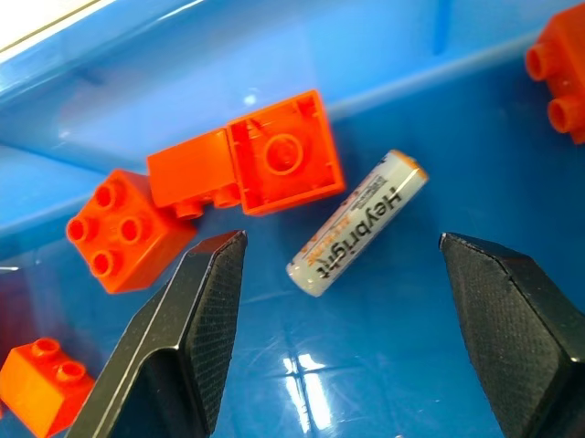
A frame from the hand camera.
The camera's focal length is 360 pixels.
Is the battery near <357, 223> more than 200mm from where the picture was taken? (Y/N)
N

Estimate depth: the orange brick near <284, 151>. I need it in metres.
0.111m.

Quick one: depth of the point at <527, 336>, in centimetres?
Looks like 6.3cm.

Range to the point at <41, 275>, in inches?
About 6.7in from the camera.

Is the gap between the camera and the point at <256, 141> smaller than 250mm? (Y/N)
Y

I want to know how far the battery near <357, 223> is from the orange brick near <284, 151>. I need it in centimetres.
That's roughly 3.1cm.

